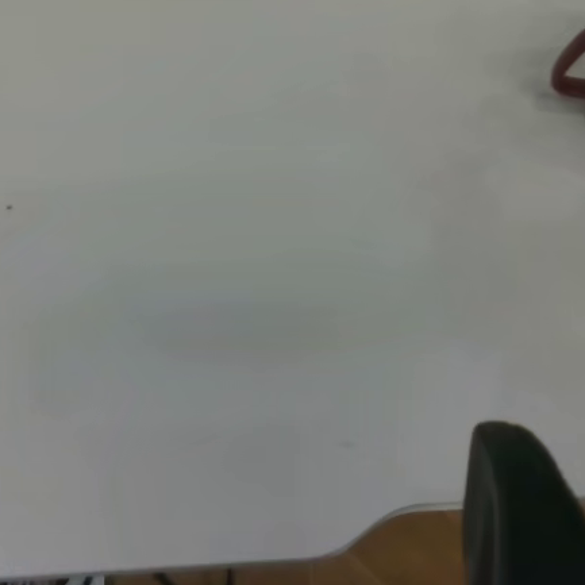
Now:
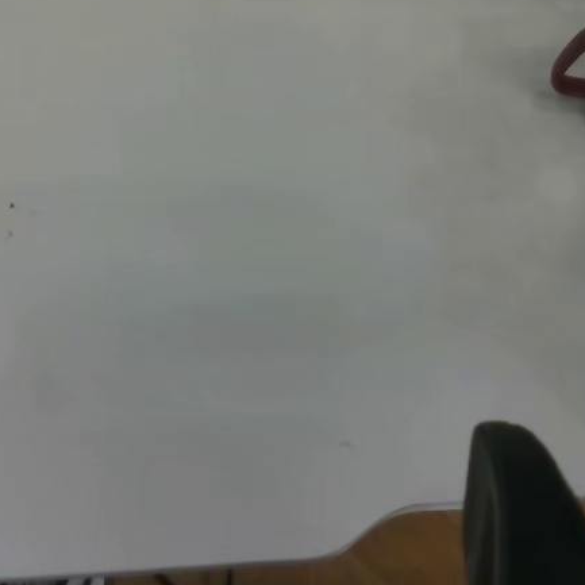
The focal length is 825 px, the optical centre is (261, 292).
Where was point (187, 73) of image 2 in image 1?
[187, 74]
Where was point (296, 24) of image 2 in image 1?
[296, 25]
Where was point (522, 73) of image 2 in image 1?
[522, 74]
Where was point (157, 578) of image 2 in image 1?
[156, 578]
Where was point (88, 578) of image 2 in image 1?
[88, 578]
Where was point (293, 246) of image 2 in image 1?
[293, 246]
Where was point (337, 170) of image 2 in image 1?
[337, 171]
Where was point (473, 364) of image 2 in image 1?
[473, 364]
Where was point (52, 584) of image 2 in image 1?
[52, 583]
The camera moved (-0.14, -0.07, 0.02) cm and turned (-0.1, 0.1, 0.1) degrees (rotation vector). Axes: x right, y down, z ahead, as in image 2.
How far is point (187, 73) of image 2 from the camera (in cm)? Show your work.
Match in image 1: (187, 74)
Lens distortion: small
With the camera's turn undone = (187, 74) rotated by (0.1, -0.1, -0.1) degrees = (185, 73)
Parallax in x = 185 − 187 = -2 px, too small to triangulate
Estimated depth ≈ 59.4 cm
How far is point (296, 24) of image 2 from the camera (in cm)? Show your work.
Match in image 1: (296, 25)
Lens distortion: small
With the camera's turn undone = (296, 25) rotated by (0.1, -0.1, -0.1) degrees = (294, 23)
Parallax in x = 294 − 296 = -2 px, too small to triangulate
Estimated depth ≈ 61.2 cm
